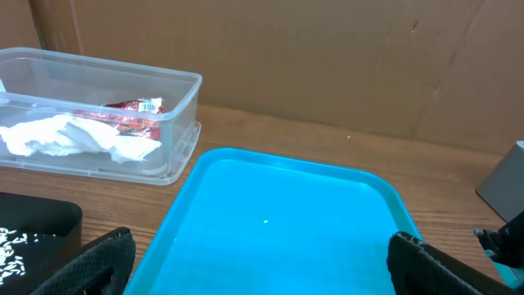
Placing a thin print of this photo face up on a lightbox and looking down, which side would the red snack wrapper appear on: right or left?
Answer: left
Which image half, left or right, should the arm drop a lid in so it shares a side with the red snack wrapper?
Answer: left
